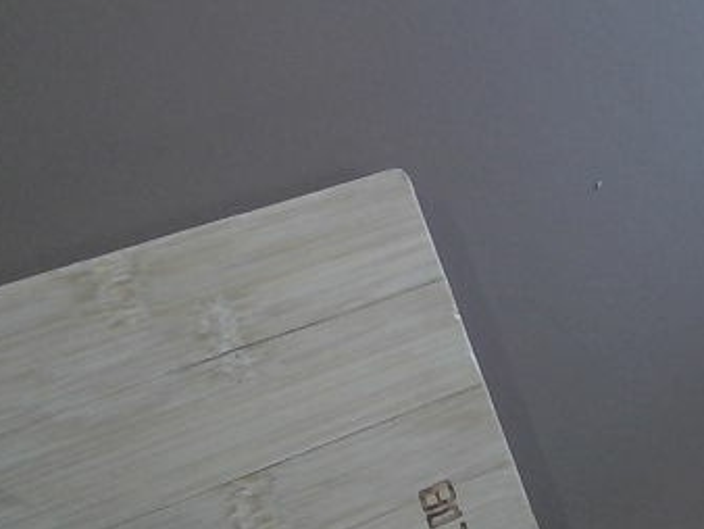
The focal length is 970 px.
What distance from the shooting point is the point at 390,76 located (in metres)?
0.30

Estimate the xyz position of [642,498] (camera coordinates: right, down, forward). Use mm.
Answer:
(88, 71, 288)

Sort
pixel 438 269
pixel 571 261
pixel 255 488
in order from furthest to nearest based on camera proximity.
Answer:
1. pixel 571 261
2. pixel 438 269
3. pixel 255 488

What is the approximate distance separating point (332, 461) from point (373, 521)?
19 millimetres

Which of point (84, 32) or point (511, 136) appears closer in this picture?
point (84, 32)

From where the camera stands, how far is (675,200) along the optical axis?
31.0 cm

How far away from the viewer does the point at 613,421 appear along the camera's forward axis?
0.955ft

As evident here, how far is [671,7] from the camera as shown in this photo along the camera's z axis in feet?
1.06

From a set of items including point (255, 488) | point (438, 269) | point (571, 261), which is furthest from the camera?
point (571, 261)

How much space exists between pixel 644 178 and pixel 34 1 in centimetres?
19.1

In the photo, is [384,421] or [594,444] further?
[594,444]

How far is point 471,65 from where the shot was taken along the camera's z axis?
11.91 inches

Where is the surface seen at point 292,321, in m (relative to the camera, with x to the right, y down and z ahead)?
(-0.016, 0.015, 0.261)

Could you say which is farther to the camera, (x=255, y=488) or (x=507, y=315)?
(x=507, y=315)

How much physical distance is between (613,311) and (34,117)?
0.585 ft

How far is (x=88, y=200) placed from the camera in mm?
270

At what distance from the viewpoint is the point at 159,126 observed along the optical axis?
0.912 ft

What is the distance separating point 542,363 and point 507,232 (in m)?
0.04

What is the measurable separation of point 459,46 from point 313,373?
0.12 m

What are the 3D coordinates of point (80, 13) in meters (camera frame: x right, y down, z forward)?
(-0.076, -0.071, 0.279)

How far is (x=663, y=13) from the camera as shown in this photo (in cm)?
32.1

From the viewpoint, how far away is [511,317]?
0.951 ft

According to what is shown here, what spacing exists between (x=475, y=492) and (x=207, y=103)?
0.13 metres
